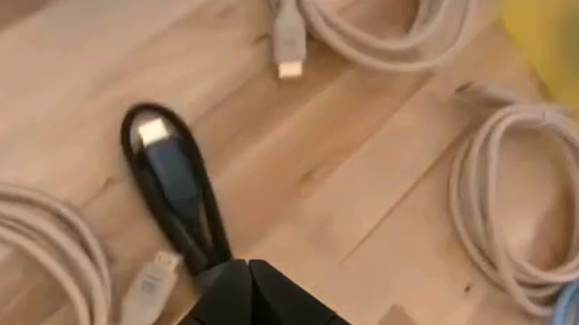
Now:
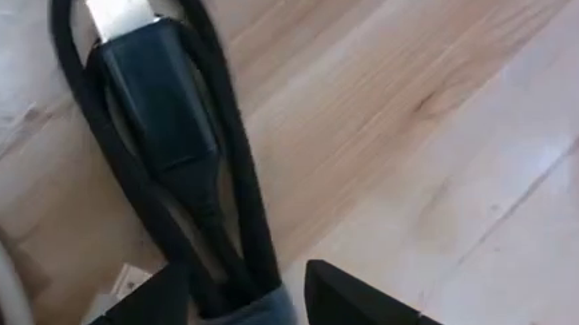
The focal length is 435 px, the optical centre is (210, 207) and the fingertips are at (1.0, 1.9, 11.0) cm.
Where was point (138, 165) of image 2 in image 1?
[161, 202]
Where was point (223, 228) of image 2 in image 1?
[202, 232]
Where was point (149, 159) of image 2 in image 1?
[166, 198]
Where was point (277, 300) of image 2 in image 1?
[229, 265]
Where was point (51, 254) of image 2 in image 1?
[118, 245]
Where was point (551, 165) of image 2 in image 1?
[388, 210]
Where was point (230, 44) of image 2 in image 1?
[203, 147]
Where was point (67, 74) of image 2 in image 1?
[128, 161]
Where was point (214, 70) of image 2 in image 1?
[195, 158]
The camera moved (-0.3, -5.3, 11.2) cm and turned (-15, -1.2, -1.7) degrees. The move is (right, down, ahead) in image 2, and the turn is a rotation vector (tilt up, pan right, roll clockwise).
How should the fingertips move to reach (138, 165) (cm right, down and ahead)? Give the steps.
Same point in image 1: (161, 202)
Lens distortion: small
With the camera's turn undone = (161, 202) rotated by (15, 1.2, 1.7) degrees = (170, 84)
Parallax in y = 84 - 165 = -81 px
Pixels from centre = 84 - 207 = -123 px
Depth = (focal length * move down - pixels from centre * move ahead) / parallax = (435 * (-5.3) - (-123) * 11.2) / (-81) = (-2305.5 - (-1377.6)) / (-81) = -927.9 / (-81) = 11.5 cm
Right of the camera = (x - centre x) * depth / focal length = (138 - 210) * 11.5 / 435 = -1.9 cm
Down from the camera = (y - centre y) * depth / focal length = (165 - 207) * 11.5 / 435 = -1.1 cm
Offset = (right, down, depth) - fingertips = (-1.9, -1.1, 11.5) - (1.0, 1.9, 11.0) = (-2.9, -3.0, 0.5) cm
Between the fingers? no
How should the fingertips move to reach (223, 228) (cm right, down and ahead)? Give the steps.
Same point in image 1: (202, 232)
Lens distortion: small
With the camera's turn undone = (202, 232) rotated by (15, 1.2, 1.7) degrees = (212, 117)
Parallax in y = 117 - 228 = -111 px
Pixels from centre = 117 - 207 = -90 px
Depth = (focal length * move down - pixels from centre * move ahead) / parallax = (435 * (-5.3) - (-90) * 11.2) / (-111) = (-2305.5 - (-1008)) / (-111) = -1297.5 / (-111) = 11.7 cm
Right of the camera = (x - centre x) * depth / focal length = (223 - 210) * 11.7 / 435 = 0.3 cm
Down from the camera = (y - centre y) * depth / focal length = (228 - 207) * 11.7 / 435 = 0.6 cm
Offset = (right, down, depth) - fingertips = (0.3, 0.6, 11.7) - (1.0, 1.9, 11.0) = (-0.7, -1.3, 0.7) cm
Between the fingers? maybe
